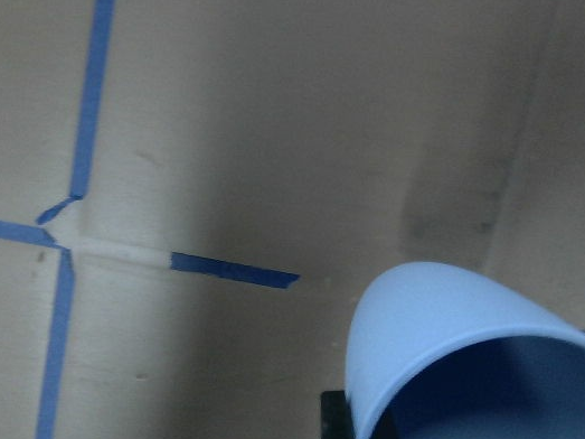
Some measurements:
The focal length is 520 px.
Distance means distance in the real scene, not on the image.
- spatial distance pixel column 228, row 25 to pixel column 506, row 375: 22 cm
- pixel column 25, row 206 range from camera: 30 cm
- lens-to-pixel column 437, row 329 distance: 13 cm
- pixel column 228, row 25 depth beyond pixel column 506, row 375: 10 cm
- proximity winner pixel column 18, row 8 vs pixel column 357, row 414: Pixel column 357, row 414
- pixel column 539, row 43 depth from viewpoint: 28 cm
